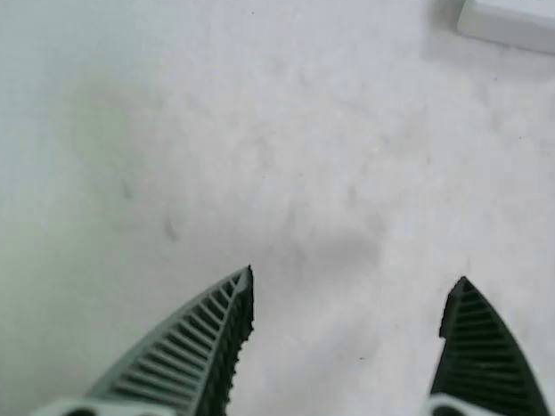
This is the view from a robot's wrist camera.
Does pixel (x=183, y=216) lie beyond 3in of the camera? yes
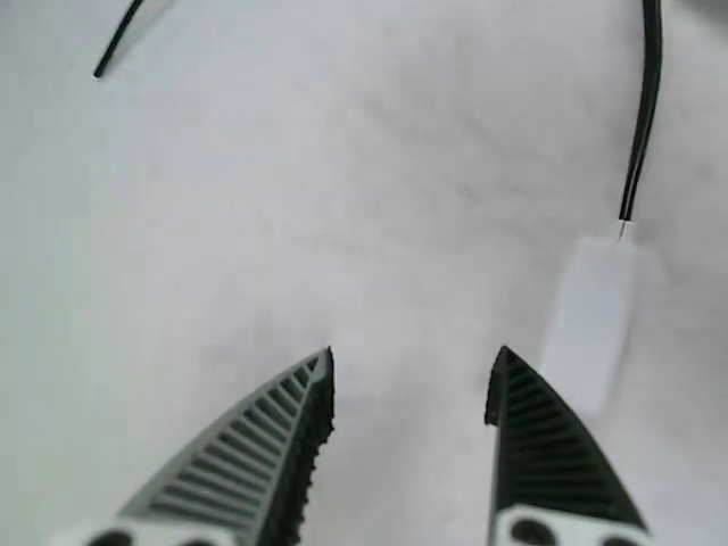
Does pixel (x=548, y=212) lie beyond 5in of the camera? yes
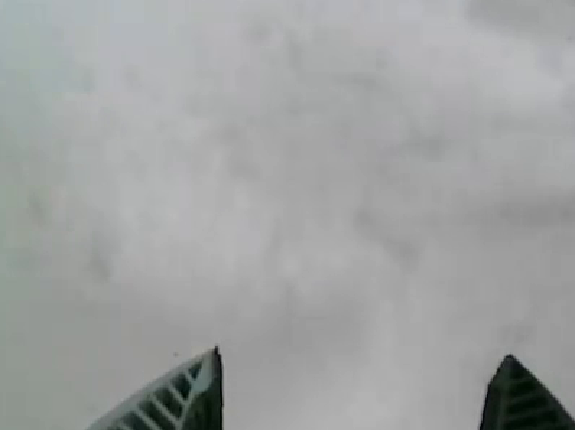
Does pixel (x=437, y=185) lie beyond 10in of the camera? no
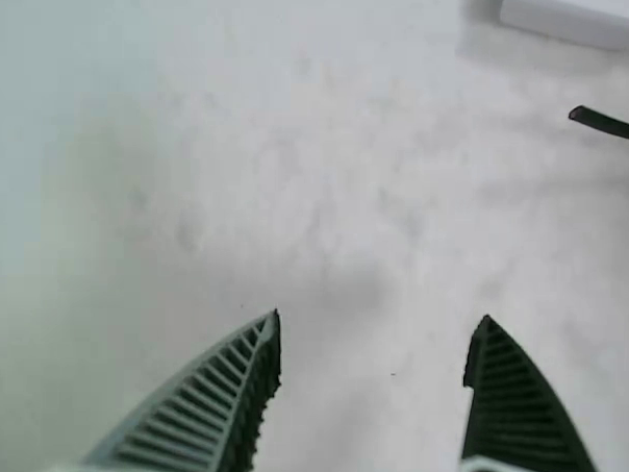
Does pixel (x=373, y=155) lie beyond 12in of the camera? no
